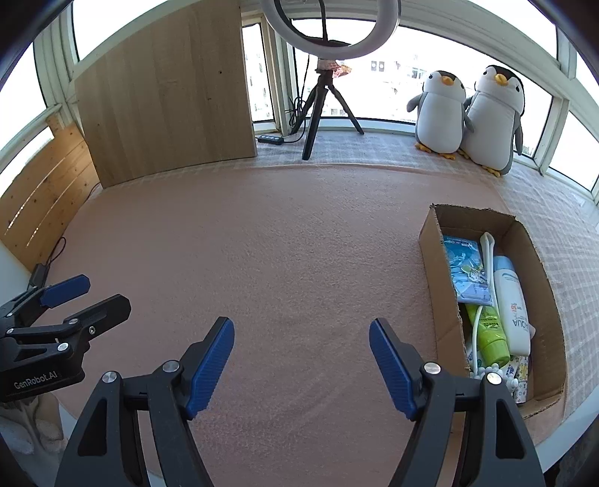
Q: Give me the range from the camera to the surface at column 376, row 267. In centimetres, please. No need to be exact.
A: 28 cm
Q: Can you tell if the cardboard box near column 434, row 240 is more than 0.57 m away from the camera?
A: no
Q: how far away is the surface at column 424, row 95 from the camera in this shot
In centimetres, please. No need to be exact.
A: 37 cm
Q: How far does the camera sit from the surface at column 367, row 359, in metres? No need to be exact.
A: 0.21 m
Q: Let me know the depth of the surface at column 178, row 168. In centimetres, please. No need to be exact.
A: 49 cm
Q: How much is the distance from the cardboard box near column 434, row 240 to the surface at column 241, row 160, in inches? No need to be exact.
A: 16 in
